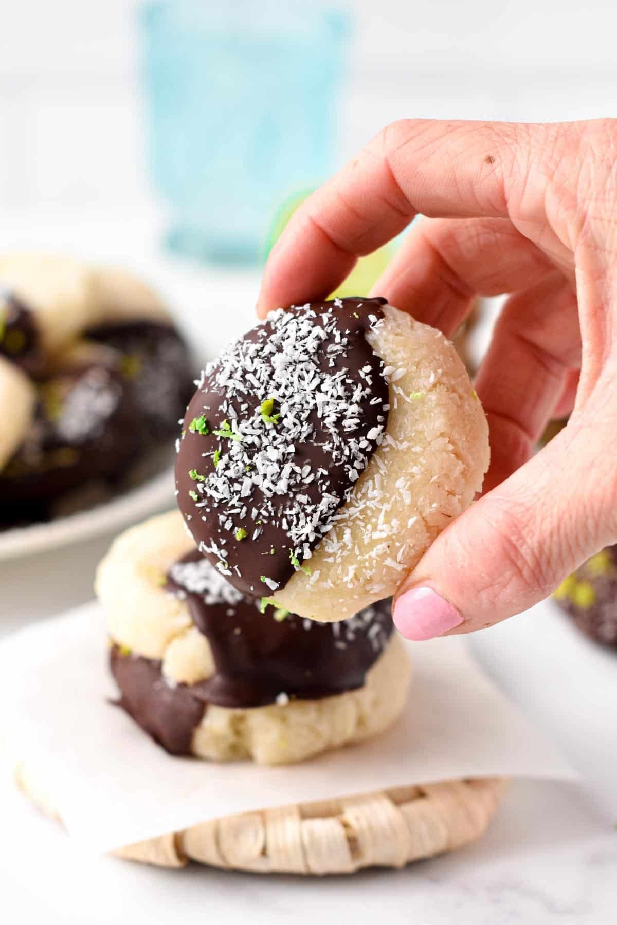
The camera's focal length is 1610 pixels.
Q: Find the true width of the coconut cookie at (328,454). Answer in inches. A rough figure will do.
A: 2 in
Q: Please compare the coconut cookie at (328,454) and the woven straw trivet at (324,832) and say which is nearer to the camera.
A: the coconut cookie
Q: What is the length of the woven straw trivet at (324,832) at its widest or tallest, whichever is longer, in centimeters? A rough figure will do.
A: 9 cm
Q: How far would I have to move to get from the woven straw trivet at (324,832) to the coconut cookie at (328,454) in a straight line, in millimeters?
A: 85 mm
